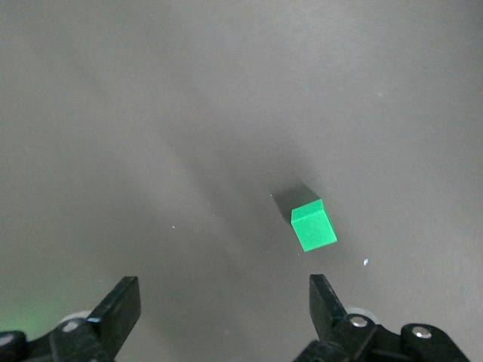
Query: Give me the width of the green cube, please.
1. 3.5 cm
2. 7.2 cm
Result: 1.
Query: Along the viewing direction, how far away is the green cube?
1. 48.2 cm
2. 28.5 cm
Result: 2.
